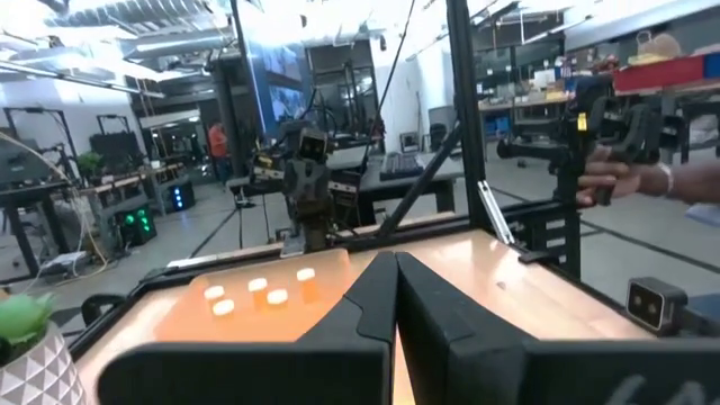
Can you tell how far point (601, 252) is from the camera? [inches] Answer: 99.6 inches.
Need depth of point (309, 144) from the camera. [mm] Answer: 623 millimeters.
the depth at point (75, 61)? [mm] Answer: 4666 millimeters.
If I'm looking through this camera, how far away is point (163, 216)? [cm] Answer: 530.3 centimeters.
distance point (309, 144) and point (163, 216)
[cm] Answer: 547.3 centimeters.
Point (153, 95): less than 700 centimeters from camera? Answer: Yes.
